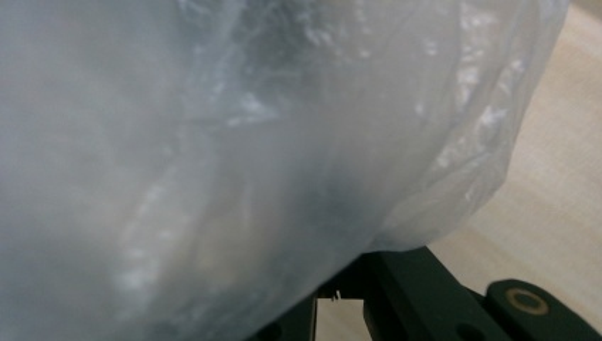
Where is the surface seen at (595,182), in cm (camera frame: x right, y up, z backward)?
(11.3, -0.5, -11.8)

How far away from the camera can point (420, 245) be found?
0.073 meters

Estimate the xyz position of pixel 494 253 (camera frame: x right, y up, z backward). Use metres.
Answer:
(0.077, -0.033, -0.121)

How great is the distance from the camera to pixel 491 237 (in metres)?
0.122

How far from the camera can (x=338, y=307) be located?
10.7 cm

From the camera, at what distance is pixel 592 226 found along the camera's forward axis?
4.59 inches

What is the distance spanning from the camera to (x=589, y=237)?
11.6cm

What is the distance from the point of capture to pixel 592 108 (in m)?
0.121

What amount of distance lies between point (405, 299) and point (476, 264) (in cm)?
8.7

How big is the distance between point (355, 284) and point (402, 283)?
21mm

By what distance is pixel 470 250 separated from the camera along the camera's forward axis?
0.403 feet

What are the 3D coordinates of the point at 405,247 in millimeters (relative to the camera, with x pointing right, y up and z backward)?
(24, -18, -72)

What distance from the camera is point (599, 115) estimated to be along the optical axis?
0.394ft

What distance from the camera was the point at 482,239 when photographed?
0.403ft

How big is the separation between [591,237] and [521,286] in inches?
3.58
